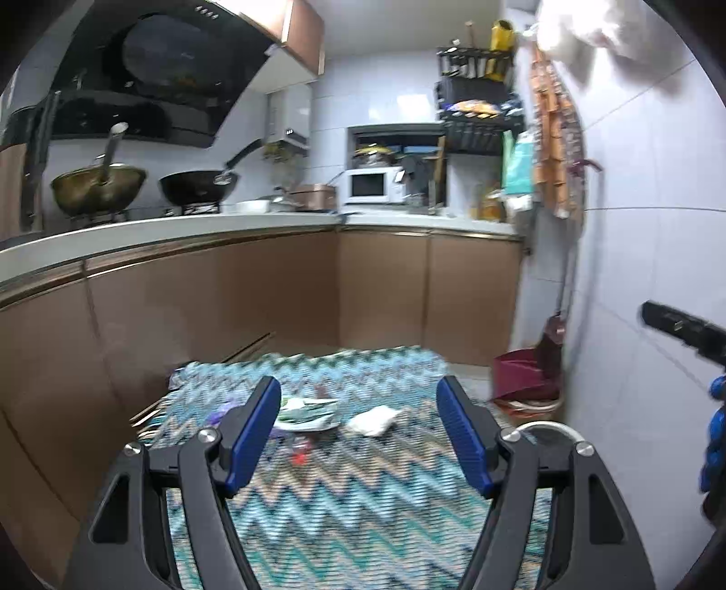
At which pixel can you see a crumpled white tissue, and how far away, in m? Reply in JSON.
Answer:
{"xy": [372, 420], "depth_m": 0.409}

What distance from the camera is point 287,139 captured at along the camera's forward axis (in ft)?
4.852

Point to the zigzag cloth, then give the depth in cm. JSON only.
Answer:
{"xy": [345, 489], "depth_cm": 29.7}

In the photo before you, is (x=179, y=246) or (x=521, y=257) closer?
(x=179, y=246)

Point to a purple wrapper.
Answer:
(223, 408)

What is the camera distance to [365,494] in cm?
28.9

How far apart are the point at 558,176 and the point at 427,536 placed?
3.714 feet

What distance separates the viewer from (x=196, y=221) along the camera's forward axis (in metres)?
0.535

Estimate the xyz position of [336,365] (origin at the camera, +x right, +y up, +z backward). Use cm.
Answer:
(-5.2, -13.2, -60.5)

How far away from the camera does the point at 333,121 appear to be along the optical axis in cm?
171.7

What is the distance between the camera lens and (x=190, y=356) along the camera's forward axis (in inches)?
22.41

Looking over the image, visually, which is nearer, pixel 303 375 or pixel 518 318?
pixel 303 375

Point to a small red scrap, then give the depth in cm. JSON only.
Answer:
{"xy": [300, 456], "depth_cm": 34.8}

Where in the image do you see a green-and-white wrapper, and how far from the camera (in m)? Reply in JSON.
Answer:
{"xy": [310, 412], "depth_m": 0.406}

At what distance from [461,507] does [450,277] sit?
111.9 centimetres

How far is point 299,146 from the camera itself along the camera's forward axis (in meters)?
1.619

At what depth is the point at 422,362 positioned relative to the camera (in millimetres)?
621

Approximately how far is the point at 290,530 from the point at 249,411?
0.851 feet

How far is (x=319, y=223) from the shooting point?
113.5cm

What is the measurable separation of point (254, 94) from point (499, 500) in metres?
1.935

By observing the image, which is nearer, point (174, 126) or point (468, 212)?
point (174, 126)

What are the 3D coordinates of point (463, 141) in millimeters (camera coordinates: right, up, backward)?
(604, 956, -1338)
